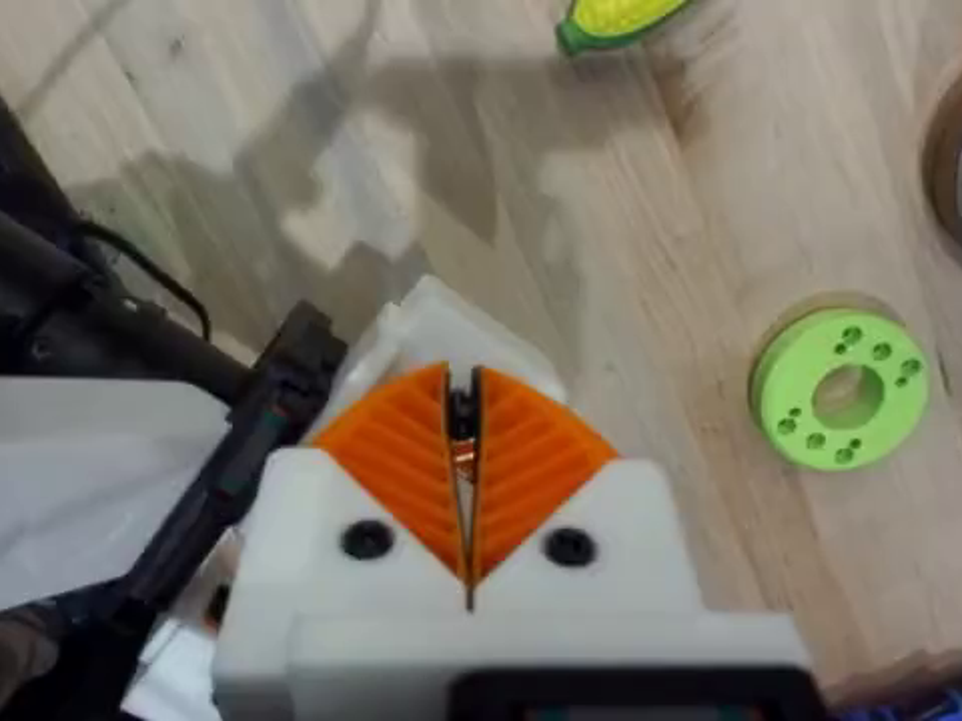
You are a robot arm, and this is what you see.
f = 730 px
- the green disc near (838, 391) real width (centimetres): 8.7
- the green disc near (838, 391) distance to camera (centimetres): 40.3
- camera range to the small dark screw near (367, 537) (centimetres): 14.5
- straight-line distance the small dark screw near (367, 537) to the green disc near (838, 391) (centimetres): 34.6
